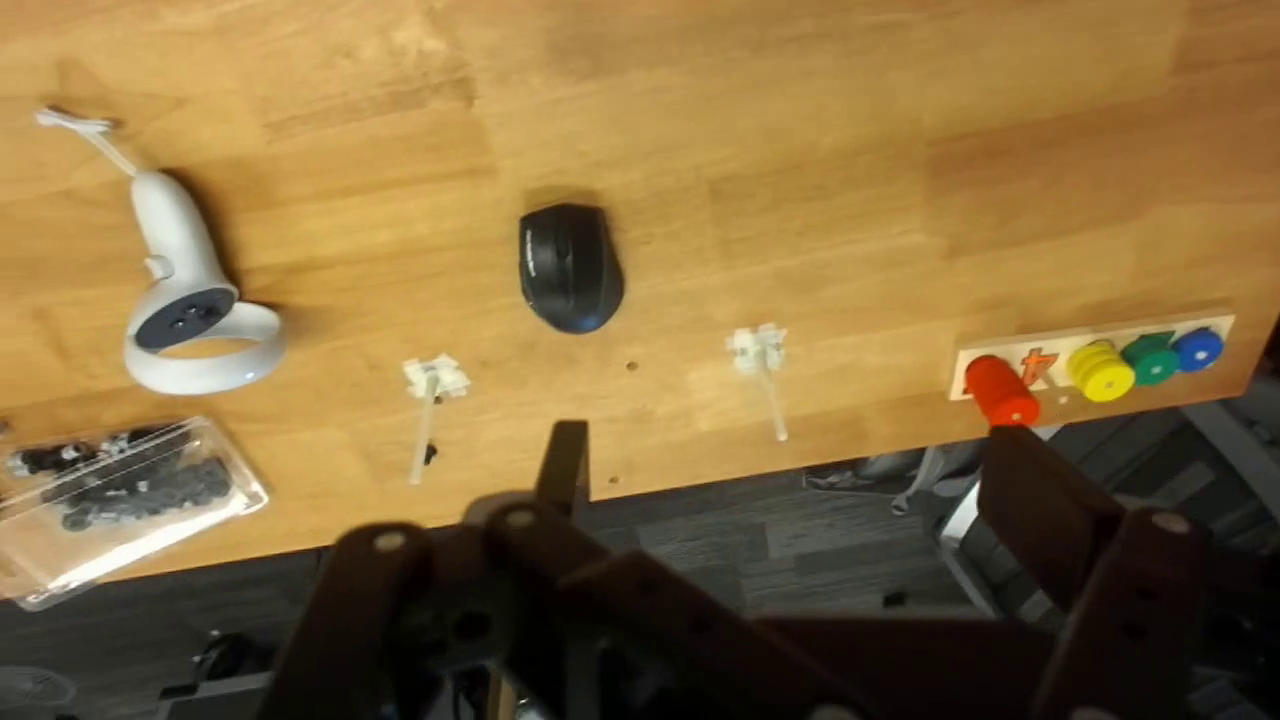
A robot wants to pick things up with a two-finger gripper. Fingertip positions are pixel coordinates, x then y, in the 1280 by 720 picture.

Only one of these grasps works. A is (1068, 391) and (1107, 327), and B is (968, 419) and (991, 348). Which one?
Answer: A

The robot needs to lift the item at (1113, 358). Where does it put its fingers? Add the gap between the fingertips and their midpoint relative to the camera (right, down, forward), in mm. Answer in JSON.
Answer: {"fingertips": [[1065, 391], [1094, 330]], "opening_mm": 62, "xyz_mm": [347, -2, 585]}

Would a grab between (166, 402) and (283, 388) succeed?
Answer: No

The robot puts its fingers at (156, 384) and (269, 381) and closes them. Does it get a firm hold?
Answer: No

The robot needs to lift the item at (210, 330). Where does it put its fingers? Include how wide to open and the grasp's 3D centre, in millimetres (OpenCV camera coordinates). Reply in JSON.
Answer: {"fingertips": [[140, 241], [227, 227]], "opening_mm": 58, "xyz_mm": [-294, -83, 470]}

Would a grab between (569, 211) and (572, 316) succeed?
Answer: No

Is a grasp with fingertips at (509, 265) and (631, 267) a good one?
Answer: Yes

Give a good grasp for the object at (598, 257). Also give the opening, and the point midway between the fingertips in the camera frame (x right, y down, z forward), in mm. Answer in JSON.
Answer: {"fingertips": [[512, 280], [629, 252]], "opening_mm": 84, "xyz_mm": [-50, -68, 507]}

